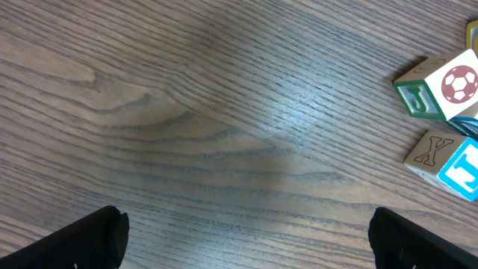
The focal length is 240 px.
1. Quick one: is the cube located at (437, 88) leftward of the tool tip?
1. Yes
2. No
2. No
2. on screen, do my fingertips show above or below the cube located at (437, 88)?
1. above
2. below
2. below
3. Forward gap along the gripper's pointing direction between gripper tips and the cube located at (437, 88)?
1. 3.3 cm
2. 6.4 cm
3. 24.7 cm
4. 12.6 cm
2. 6.4 cm
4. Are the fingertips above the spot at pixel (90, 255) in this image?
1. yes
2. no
1. yes
